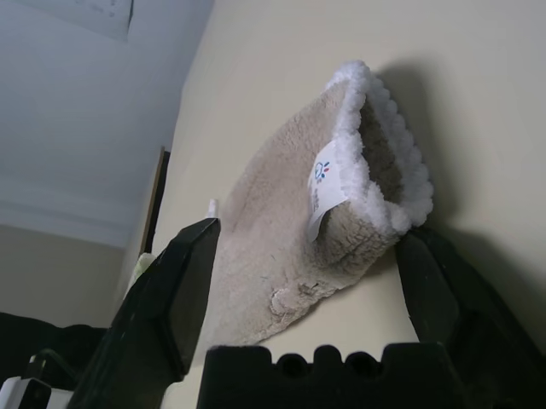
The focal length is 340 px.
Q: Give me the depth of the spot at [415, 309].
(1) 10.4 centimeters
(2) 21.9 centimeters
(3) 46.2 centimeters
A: (1) 10.4 centimeters
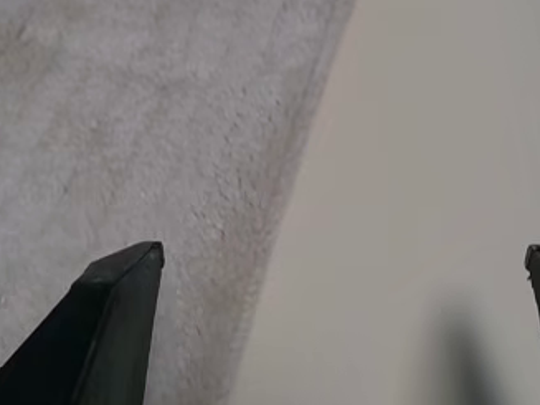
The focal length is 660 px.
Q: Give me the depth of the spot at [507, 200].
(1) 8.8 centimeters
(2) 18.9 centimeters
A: (2) 18.9 centimeters
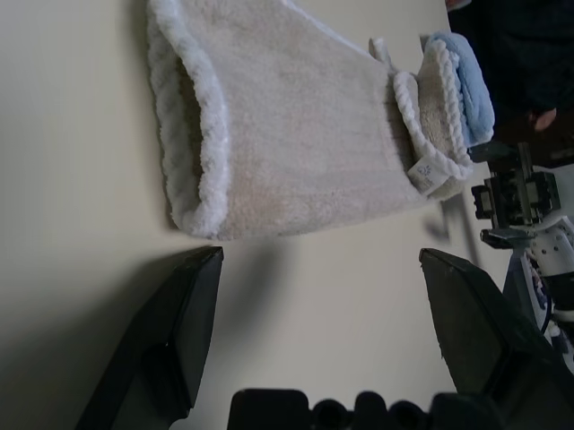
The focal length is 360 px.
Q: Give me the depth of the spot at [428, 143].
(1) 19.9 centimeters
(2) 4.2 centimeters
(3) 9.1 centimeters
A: (1) 19.9 centimeters
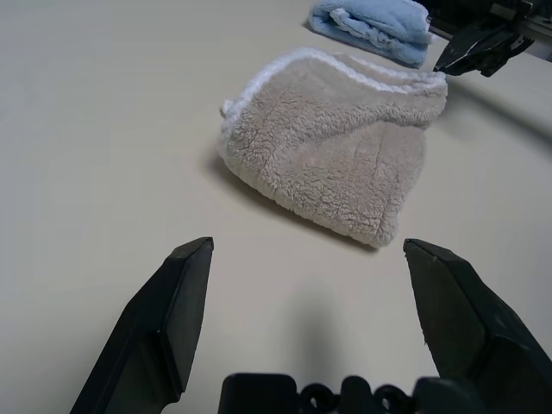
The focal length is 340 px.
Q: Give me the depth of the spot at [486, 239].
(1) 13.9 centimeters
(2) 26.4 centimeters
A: (2) 26.4 centimeters
